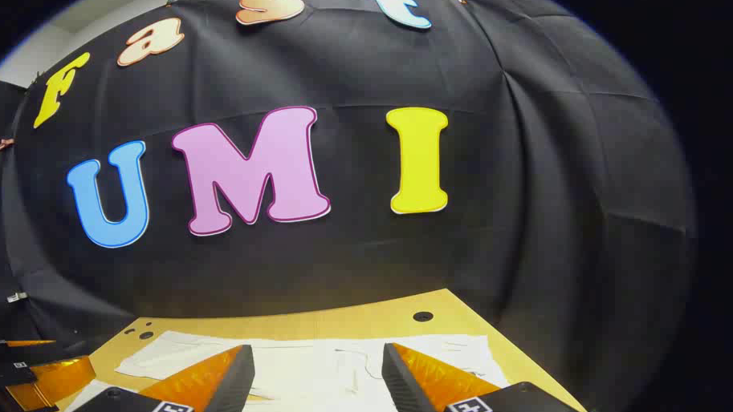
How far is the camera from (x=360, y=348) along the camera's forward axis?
50.2 centimetres

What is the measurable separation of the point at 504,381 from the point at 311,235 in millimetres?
602

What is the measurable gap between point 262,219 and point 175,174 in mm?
282

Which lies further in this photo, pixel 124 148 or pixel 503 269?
pixel 503 269

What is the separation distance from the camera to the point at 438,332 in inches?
20.93

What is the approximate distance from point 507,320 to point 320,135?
86.9 centimetres

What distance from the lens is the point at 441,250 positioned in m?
0.761

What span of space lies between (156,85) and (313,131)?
46.7 centimetres

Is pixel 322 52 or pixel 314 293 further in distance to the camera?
pixel 314 293

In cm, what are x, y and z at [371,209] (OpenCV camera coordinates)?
(1.3, 1.0, 68.5)

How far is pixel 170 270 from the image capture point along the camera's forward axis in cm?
57.6

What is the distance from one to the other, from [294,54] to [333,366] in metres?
0.848

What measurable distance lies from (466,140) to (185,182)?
30.93 inches

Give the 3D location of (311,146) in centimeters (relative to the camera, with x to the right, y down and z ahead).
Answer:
(-13.1, -17.0, 61.3)

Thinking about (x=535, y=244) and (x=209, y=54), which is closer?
(x=209, y=54)

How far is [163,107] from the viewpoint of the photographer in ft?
1.531

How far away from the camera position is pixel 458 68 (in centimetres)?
65.7

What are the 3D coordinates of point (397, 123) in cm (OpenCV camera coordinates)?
(9.0, -24.7, 65.1)

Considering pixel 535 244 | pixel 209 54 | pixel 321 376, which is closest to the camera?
pixel 321 376

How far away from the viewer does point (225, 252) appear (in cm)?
61.2

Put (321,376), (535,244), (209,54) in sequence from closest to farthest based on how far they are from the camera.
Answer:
(321,376) → (209,54) → (535,244)

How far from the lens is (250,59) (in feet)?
1.715

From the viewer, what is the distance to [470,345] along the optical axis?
0.451 m
